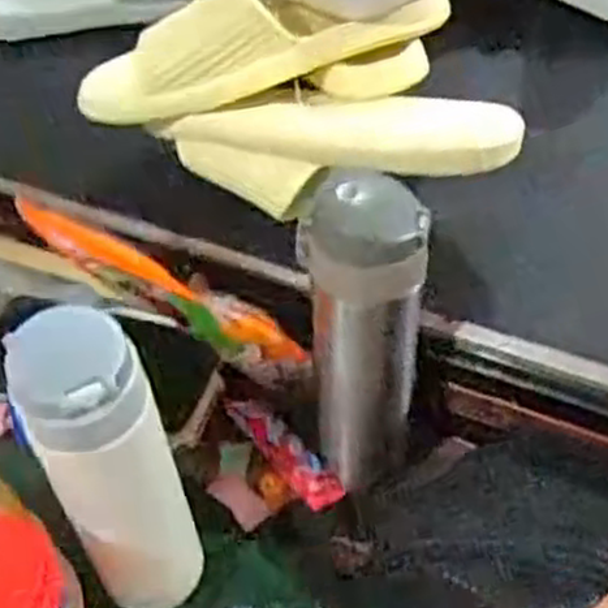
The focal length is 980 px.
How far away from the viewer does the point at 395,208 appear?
54.1 centimetres

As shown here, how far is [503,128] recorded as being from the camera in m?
0.614

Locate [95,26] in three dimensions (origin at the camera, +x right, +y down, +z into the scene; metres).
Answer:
(-0.182, -0.244, 0.876)

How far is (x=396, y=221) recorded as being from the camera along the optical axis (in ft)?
1.774

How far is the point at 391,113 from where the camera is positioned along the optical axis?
2.157 ft

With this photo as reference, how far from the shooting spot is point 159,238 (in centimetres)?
71.7

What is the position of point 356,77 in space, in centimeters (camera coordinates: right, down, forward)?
(3.8, -16.1, 69.6)

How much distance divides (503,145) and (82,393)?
11.60 inches

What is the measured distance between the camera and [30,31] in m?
0.869

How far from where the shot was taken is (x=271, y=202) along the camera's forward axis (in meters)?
0.685

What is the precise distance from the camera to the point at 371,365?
629 mm

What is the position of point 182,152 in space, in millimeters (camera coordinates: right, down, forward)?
(-83, -105, 689)

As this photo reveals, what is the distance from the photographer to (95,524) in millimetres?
538
